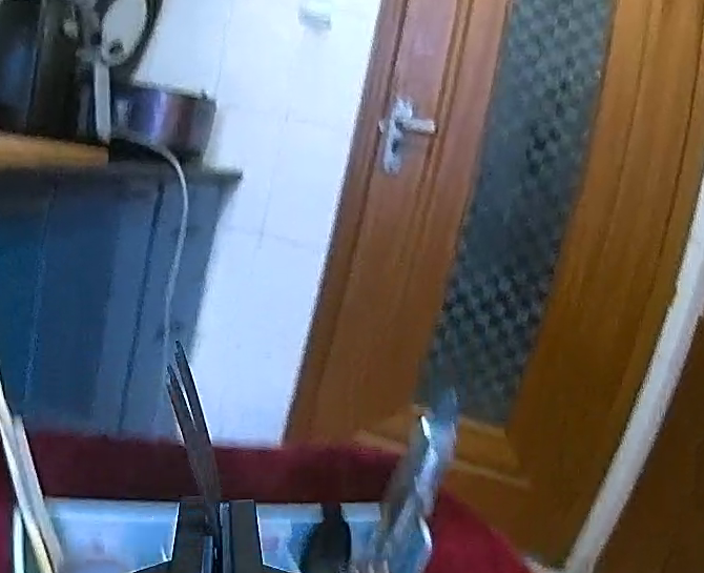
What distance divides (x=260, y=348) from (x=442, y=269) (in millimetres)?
512

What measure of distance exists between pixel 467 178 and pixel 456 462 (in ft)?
2.32

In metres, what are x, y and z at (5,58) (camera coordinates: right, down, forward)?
(-0.620, -0.444, 1.033)

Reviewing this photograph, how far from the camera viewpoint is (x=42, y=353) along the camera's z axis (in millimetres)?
929

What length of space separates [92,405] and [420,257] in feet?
2.72

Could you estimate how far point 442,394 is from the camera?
1621 millimetres

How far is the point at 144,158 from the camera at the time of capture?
1.20 m

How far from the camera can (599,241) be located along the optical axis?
1516 mm

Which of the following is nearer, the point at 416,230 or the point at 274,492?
the point at 274,492

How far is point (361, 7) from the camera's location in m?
1.51

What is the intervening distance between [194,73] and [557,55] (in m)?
0.91

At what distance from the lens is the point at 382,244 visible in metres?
1.57

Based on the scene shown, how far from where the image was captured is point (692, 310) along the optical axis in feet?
4.79

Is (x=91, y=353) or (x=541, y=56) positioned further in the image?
(x=541, y=56)

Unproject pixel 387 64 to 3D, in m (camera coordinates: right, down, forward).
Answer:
(0.099, -0.532, 1.505)

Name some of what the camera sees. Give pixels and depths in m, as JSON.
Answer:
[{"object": "wooden door", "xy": [533, 176], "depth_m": 1.515}, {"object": "black appliance", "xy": [39, 65], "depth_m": 1.026}]

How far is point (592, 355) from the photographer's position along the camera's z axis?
1.56 meters

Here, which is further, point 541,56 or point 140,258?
point 541,56
